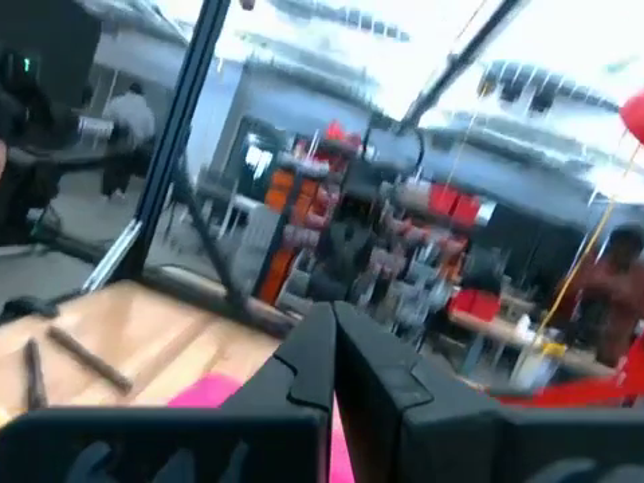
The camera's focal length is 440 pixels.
What is the direct line distance between the surface at (464, 134) and the surface at (258, 51), in feet? Return JSON.
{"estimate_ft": 6.3}
Tell me how far it is between the surface at (176, 50) and the surface at (462, 132). In feet, please. Return JSON.
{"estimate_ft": 8.3}
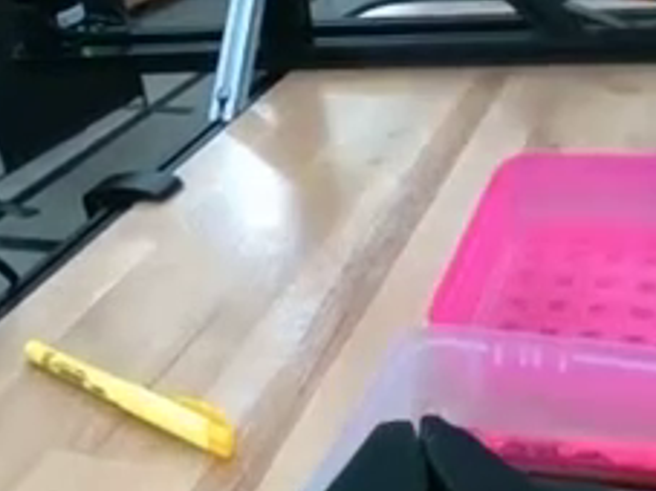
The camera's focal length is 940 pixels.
What is the direct line distance between the surface at (209, 290) and the surface at (608, 119), in feet? Return JSON.
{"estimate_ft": 0.9}
Tell me how far it is between the surface at (460, 489) and the surface at (197, 255). In feet, please. Return JSON.
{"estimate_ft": 1.3}
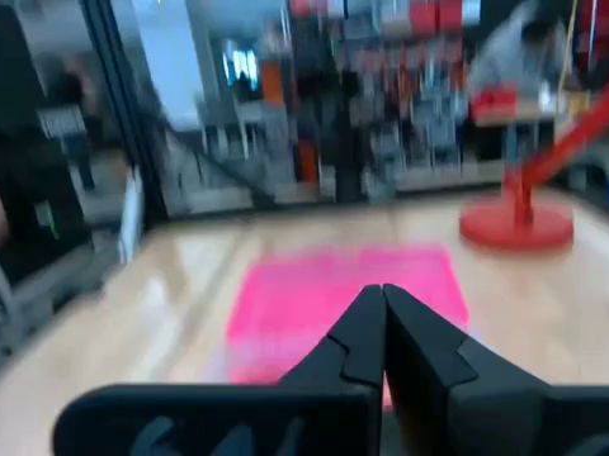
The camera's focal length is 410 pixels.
What is the direct line distance between the surface at (519, 96) and the surface at (326, 346), in feet? Return JSON.
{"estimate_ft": 7.6}
Tell me how far it is between the surface at (430, 61) and the surface at (445, 132). In feet, please. Return JSON.
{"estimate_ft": 1.1}
